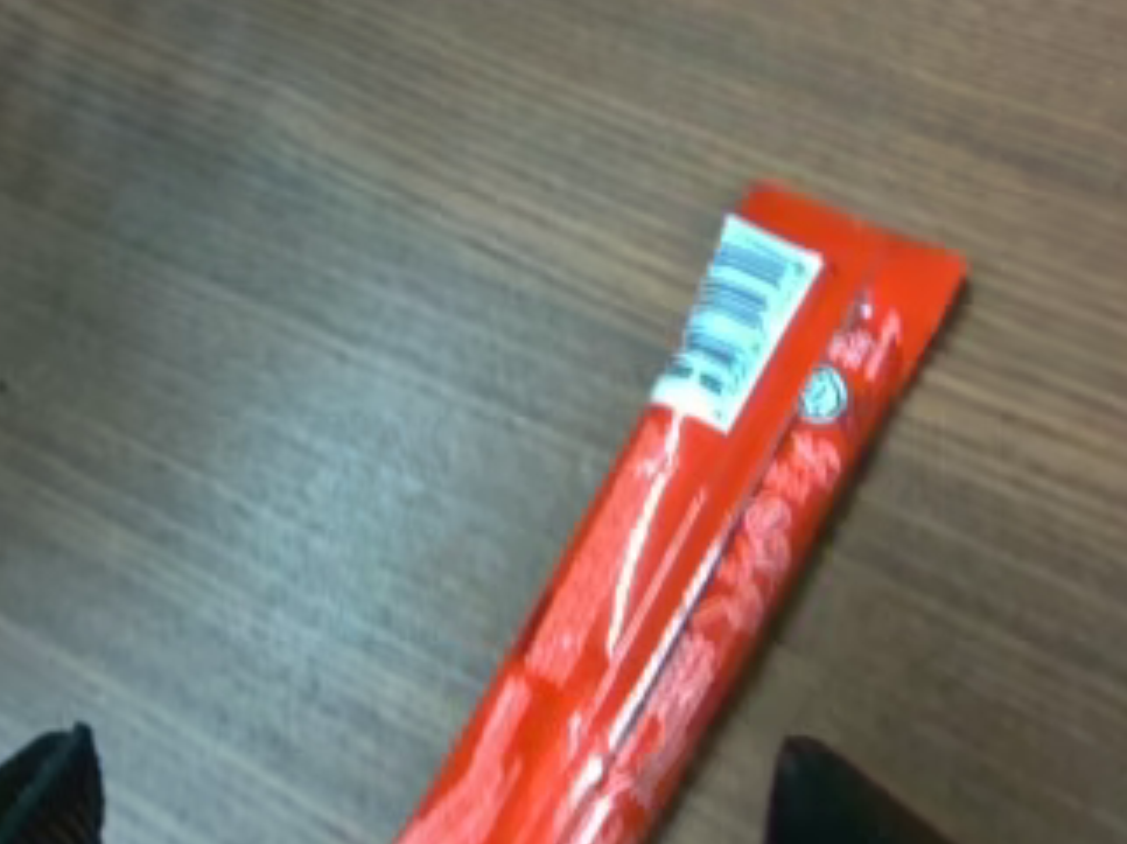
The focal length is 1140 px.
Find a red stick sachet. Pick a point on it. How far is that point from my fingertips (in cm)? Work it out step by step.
Where the fingertips would meet: pixel (427, 788), depth ≈ 9.5 cm
Red stick sachet: pixel (827, 299), depth ≈ 16.9 cm
Forward = object depth - fingertip depth = 16.9 - 9.5 = 7.4 cm
Right of the fingertips ≈ 5.9 cm
Down from the fingertips ≈ -4.6 cm
Total distance = sqrt(forward^2 + right^2 + down^2) = sqrt(7.4^2 + 5.9^2 + (-4.6)^2) = 10.5 cm
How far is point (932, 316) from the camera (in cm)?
16.7
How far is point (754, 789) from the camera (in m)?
0.157
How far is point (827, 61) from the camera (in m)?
0.191
